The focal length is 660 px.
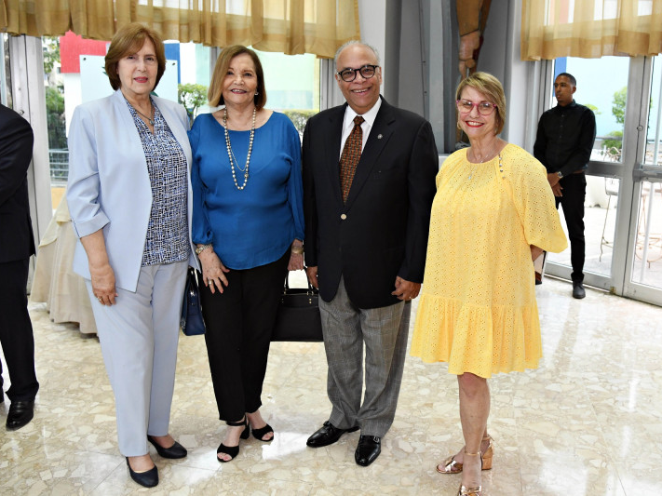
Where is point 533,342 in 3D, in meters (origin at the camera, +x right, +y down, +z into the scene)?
(0.64, 0.30, 2.11)

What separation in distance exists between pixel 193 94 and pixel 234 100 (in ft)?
9.37

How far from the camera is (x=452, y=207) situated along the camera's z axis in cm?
207

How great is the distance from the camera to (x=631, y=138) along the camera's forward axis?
15.4 ft

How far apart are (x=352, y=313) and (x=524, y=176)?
823mm

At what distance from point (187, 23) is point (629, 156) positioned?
3.21 m

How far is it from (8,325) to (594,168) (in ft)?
13.5

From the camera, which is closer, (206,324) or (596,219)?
(206,324)

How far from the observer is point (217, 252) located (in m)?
2.32

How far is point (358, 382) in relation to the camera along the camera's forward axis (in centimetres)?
261

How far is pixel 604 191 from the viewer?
4988 millimetres

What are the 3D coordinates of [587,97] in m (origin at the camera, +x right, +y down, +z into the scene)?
(1.93, -1.13, 4.96)

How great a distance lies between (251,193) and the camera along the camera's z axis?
7.45ft

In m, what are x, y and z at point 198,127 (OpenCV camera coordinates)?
(-0.47, -0.43, 2.35)

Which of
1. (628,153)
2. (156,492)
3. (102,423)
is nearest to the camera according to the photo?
(156,492)

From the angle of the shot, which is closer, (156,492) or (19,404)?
(156,492)

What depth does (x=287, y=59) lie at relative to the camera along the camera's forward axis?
5.25 m

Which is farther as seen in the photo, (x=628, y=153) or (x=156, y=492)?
(x=628, y=153)

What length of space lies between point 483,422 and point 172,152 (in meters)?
1.39

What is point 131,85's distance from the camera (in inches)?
85.6

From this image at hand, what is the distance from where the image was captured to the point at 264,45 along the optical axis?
4.68 meters

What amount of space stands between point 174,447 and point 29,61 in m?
3.03

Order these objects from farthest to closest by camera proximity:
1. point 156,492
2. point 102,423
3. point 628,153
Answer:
point 628,153 > point 102,423 > point 156,492
